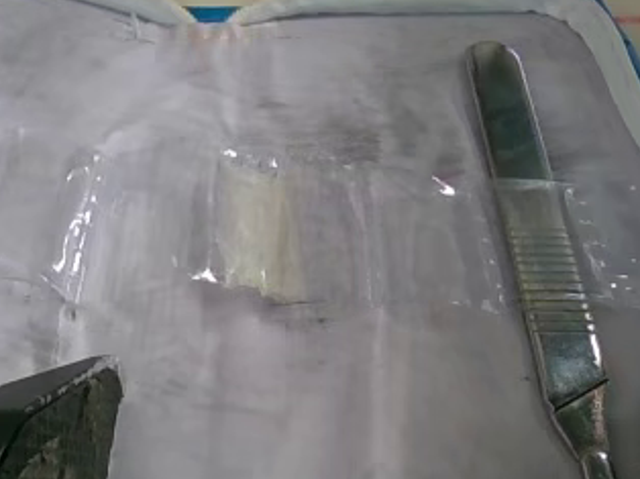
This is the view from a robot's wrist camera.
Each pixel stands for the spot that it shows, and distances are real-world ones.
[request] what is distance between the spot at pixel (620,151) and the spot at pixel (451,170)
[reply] 0.028 m
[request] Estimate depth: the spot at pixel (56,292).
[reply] 0.109 m
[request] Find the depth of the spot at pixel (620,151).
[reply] 0.130 m
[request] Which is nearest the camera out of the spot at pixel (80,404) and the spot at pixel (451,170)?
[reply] the spot at pixel (80,404)
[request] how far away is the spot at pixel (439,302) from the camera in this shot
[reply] 0.109 m
